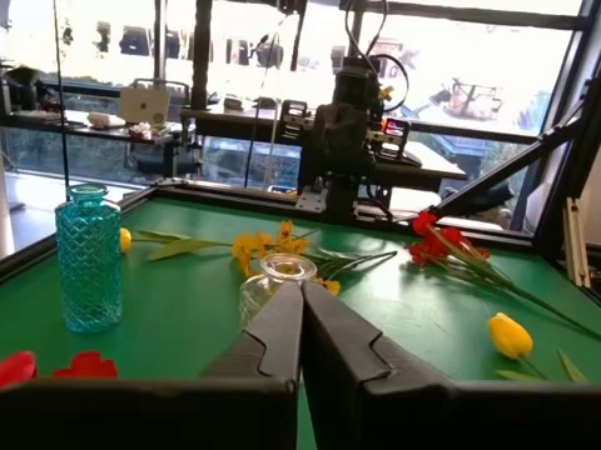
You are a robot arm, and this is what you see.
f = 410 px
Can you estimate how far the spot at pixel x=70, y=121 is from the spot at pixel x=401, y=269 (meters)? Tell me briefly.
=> They're about 2.202 metres apart.
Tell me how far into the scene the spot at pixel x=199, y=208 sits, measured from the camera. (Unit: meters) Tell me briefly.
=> That's 0.756 metres.
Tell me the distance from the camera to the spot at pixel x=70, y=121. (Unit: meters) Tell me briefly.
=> Estimated at 2.159 metres.
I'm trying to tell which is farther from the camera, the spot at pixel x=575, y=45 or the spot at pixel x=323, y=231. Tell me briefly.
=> The spot at pixel x=575, y=45, it's more distant.
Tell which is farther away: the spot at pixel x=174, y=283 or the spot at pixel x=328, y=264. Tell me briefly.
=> The spot at pixel x=328, y=264 lies farther out.
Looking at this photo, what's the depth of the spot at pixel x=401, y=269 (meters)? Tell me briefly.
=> About 0.618 metres from the camera.
